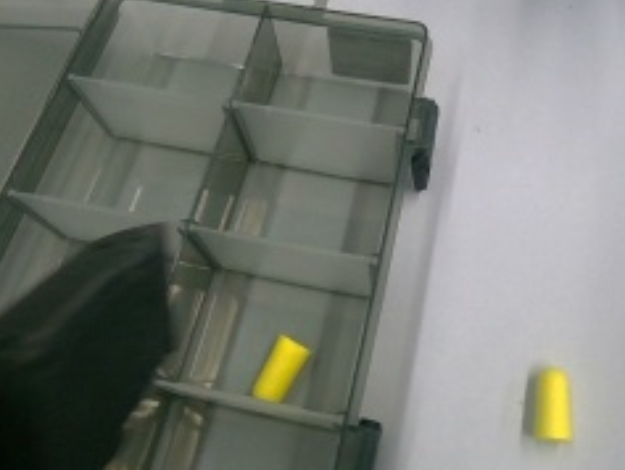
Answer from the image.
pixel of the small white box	not visible
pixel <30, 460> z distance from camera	6.4 centimeters
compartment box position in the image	<249, 201>
